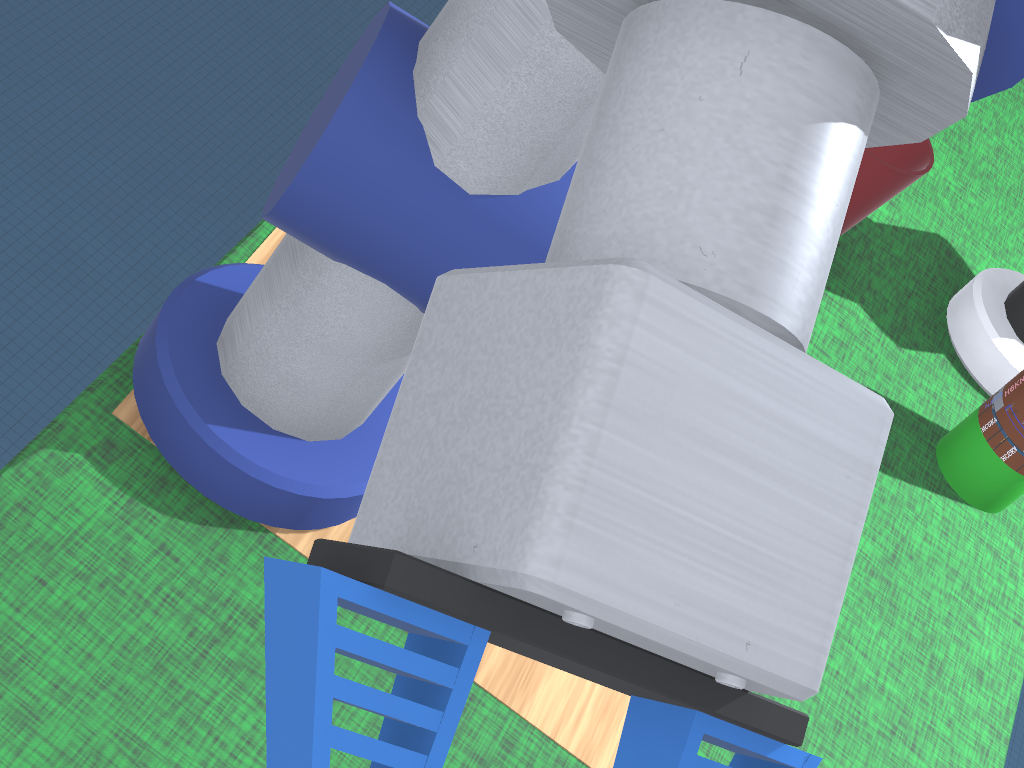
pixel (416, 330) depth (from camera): 77 centimetres.
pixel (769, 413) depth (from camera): 29 centimetres.
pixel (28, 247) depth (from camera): 210 centimetres.
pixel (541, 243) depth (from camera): 72 centimetres.
